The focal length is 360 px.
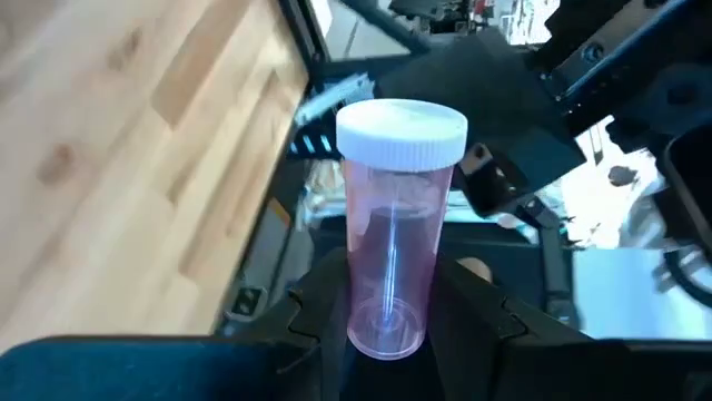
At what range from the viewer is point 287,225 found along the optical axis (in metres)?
2.373

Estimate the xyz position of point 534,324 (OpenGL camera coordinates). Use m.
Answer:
(0.031, -0.021, -0.062)

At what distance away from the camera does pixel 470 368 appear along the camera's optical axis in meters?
0.070

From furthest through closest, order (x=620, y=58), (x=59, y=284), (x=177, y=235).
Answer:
(x=177, y=235) > (x=59, y=284) > (x=620, y=58)

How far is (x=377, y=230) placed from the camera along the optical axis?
9.2cm

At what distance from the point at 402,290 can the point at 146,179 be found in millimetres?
327

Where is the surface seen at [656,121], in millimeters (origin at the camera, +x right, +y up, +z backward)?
(104, 28, -124)

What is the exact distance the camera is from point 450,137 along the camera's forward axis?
0.252 feet

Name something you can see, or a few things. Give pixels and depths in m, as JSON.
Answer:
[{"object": "pink bottle", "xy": [396, 223], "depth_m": 0.089}]

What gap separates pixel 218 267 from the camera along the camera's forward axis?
450mm

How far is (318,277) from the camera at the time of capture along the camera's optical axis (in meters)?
0.082

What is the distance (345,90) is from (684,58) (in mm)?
567

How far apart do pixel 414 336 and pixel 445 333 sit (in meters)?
0.029

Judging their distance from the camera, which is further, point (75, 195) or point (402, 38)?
point (402, 38)

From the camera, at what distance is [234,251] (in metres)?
0.477

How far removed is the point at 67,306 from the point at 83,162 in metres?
0.115

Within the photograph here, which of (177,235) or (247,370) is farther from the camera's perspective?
(177,235)

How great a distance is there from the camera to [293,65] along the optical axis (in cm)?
60.4
